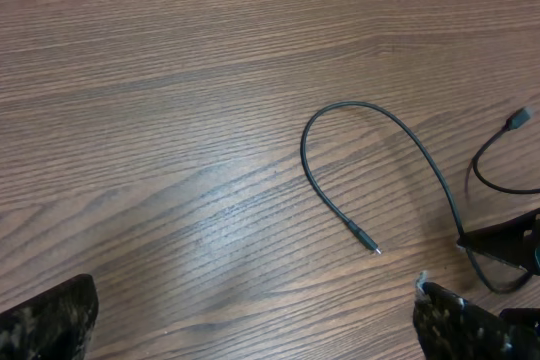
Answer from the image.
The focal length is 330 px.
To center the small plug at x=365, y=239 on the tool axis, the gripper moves 100 millimetres to the right and 114 millimetres down.
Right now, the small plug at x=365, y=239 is 238 millimetres from the gripper tips.
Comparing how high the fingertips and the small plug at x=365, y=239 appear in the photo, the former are lower.
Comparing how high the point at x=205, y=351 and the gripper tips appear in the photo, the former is lower.
